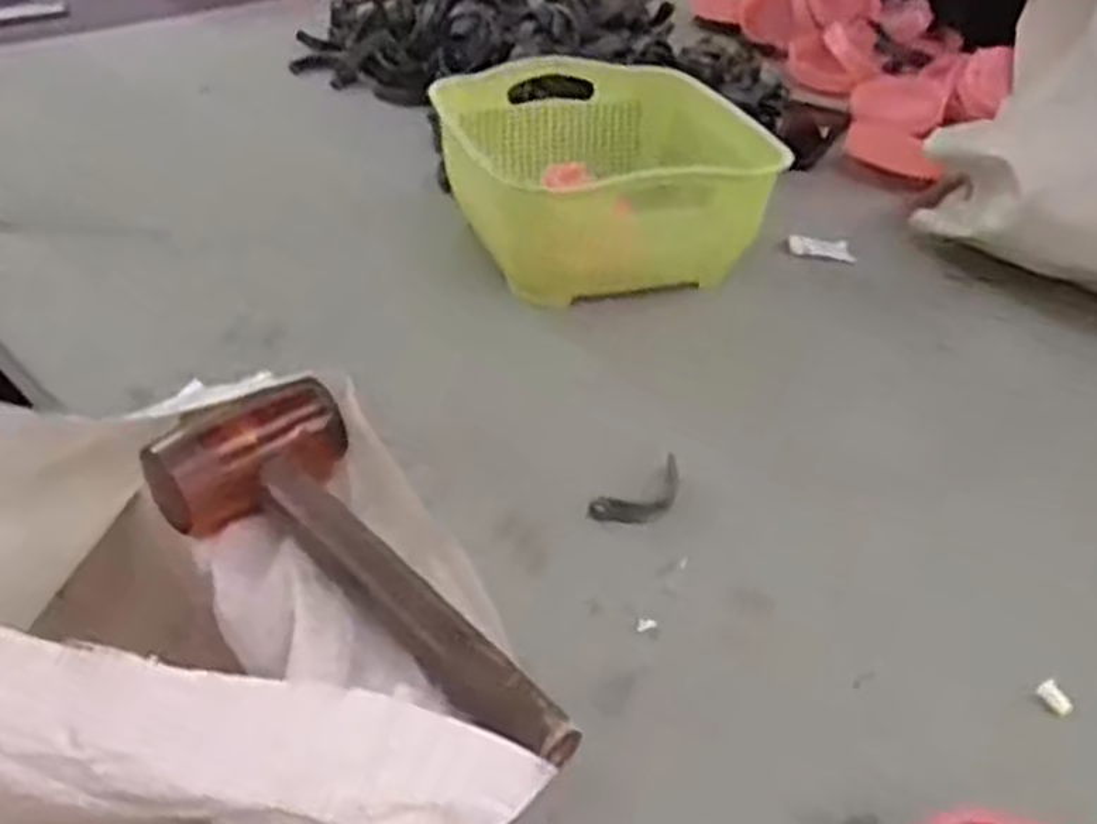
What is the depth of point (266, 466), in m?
0.51
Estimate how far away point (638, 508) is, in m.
0.63
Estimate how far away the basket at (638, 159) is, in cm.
87.5
